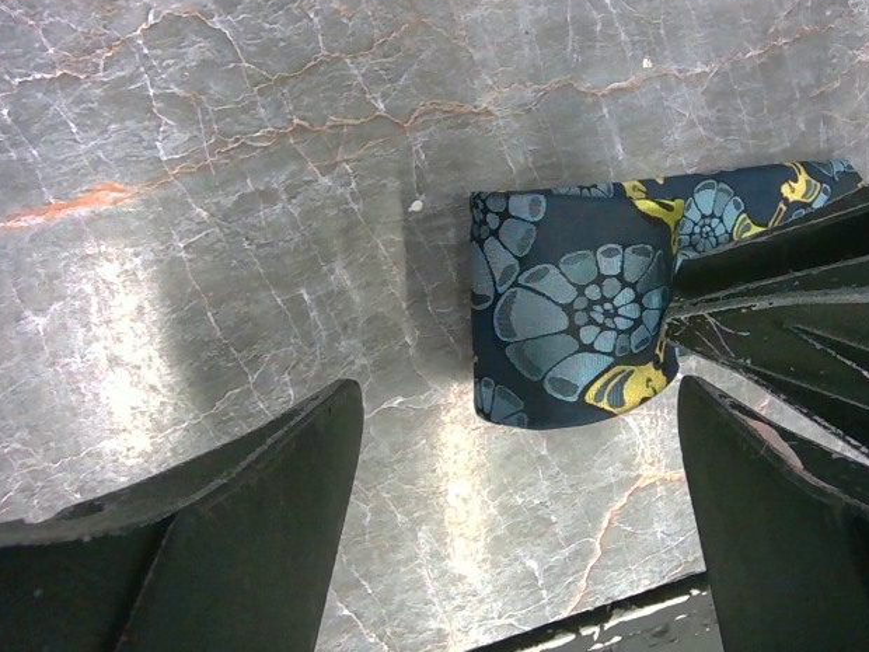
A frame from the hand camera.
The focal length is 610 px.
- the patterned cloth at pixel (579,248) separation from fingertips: 4 cm
